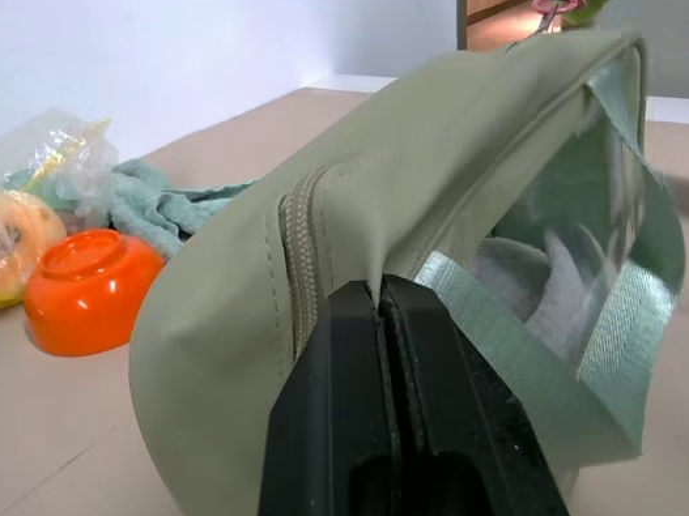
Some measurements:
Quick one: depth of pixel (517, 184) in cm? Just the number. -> 14.8
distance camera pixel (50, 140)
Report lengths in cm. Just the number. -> 40.1
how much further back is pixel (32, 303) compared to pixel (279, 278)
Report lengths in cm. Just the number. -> 22.1
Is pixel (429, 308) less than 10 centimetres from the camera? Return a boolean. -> true
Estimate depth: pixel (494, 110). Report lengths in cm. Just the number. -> 14.1
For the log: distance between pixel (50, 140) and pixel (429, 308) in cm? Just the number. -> 41.8
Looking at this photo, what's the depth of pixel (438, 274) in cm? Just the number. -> 11.5
